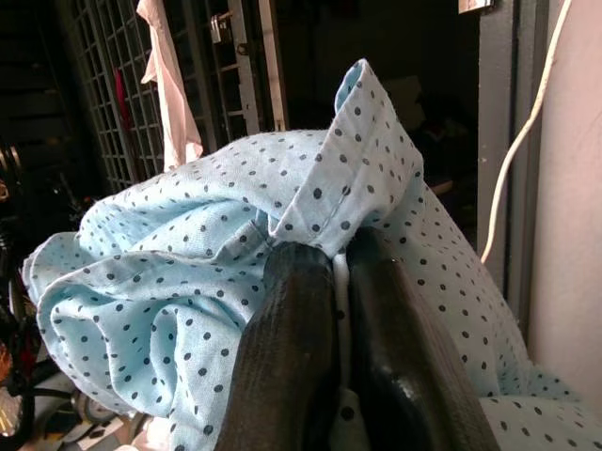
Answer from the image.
### Is the surface at (261, 286) more distant from the camera than 7 cm?
a. No
b. Yes
b.

### distance from camera to the surface at (250, 98)?
a. 58.9 cm
b. 112.8 cm
b.

### Find the depth of the surface at (523, 65).
a. 540.2 cm
b. 122.2 cm
c. 256.9 cm
d. 58.1 cm
d.

### Farther one, the surface at (519, 50) or the surface at (253, 208)?
a. the surface at (519, 50)
b. the surface at (253, 208)
a.

### Which is closer to where the photo was taken from, the surface at (361, 416) or the surface at (180, 105)?
a. the surface at (180, 105)
b. the surface at (361, 416)
b.

